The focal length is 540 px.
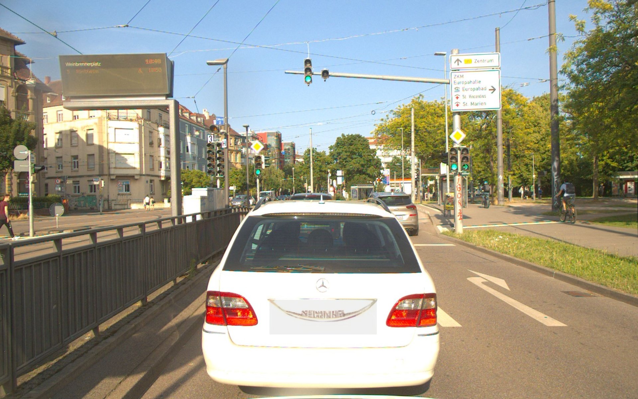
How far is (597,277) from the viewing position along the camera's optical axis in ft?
30.5

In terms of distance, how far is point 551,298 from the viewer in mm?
8214

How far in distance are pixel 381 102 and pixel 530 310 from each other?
77.7 feet

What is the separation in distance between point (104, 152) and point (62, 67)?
6998 cm

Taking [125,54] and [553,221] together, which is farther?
[553,221]

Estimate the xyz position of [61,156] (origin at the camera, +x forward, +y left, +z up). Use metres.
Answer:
(76.78, 37.65, 5.47)

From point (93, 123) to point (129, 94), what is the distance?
72.0 m

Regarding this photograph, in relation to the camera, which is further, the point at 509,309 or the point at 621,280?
the point at 621,280

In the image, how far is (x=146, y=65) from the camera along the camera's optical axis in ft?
27.6

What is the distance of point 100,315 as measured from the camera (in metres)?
4.96

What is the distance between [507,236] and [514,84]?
3835cm

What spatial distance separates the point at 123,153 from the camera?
7351cm

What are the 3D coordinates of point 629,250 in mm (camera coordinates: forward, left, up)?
(12247, -6979, -1176)

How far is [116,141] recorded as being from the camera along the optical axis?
240ft

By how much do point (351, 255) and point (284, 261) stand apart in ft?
1.49

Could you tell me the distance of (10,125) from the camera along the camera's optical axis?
41.7 metres

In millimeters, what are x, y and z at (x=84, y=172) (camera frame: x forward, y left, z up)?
(74667, 33297, 3190)

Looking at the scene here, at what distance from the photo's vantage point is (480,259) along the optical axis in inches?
519

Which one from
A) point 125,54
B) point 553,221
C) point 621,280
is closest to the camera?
point 125,54

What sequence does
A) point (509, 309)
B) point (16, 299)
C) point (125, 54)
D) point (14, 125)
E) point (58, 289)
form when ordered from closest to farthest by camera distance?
point (16, 299) → point (58, 289) → point (509, 309) → point (125, 54) → point (14, 125)

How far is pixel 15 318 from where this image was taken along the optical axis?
3.54 m

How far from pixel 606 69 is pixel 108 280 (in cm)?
2415

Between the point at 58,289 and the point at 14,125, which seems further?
the point at 14,125
